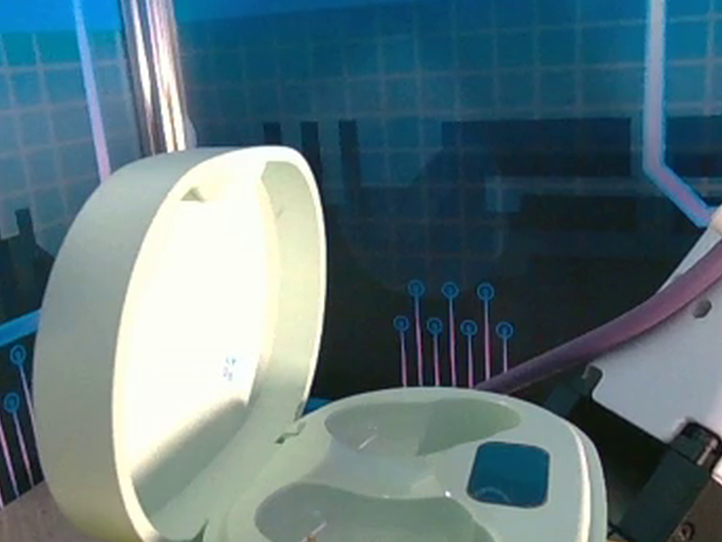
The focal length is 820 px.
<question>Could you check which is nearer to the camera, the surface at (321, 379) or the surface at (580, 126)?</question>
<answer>the surface at (580, 126)</answer>
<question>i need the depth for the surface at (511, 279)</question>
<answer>787 millimeters</answer>
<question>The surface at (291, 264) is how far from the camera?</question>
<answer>116 millimeters</answer>
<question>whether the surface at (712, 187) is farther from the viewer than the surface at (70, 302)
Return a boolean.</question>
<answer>true</answer>
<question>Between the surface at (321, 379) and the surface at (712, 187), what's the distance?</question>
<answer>456 millimeters</answer>
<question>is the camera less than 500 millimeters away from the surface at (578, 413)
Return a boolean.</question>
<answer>true</answer>
